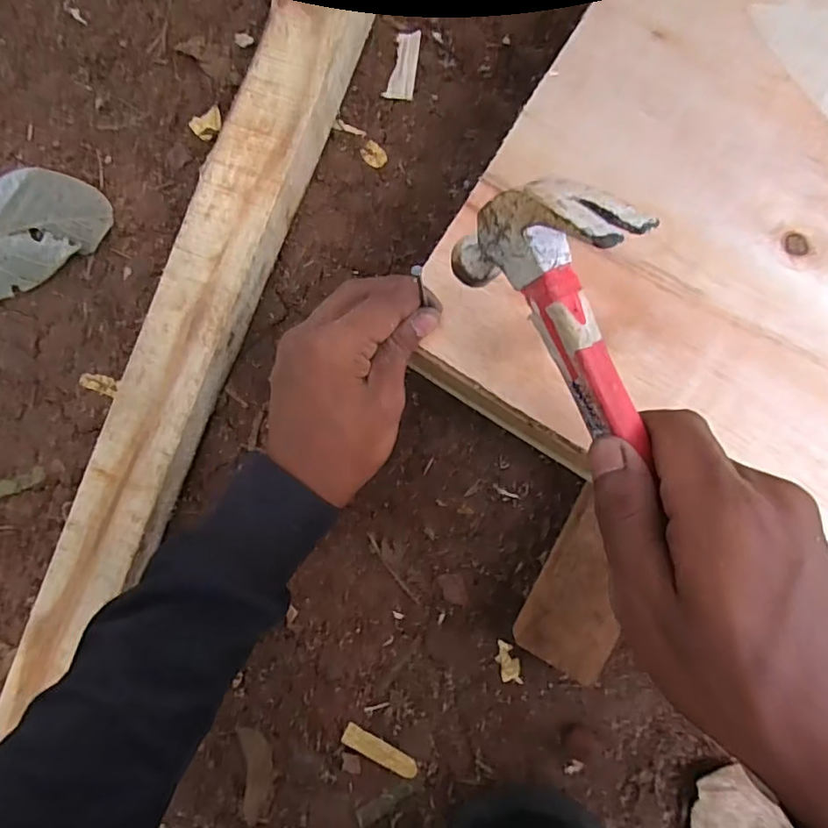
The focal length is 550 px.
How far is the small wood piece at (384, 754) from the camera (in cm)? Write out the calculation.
Edges: (343, 731), (417, 774)
Physical span ≈ 6.3 cm
Span in pixels = √((417 - 343)² + (774 - 731)²) = 86 px
Depth = focal length × physical span / span in pixels = 550 × 6.3 / 86 = 40.3 cm
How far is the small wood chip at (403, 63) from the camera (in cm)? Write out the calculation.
Edges: (409, 32), (397, 100)
Physical span ≈ 5.4 cm
Span in pixels = √((409 - 397)² + (100 - 32)²) = 69 px
Depth = focal length × physical span / span in pixels = 550 × 5.4 / 69 = 43.0 cm
